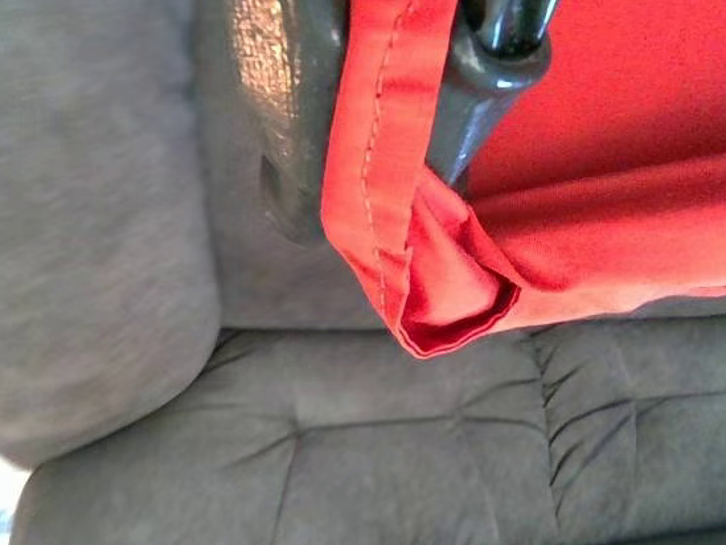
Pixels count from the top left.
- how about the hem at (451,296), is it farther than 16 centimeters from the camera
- no
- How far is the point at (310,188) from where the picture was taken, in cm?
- Estimated at 7.1 centimeters.
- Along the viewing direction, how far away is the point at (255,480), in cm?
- About 64.5 centimeters.
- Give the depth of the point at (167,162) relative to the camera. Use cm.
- Roughly 38.0 centimeters from the viewpoint.
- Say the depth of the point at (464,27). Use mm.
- Roughly 58 millimeters from the viewpoint.
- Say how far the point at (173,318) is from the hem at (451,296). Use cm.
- 48.5 centimeters or so.
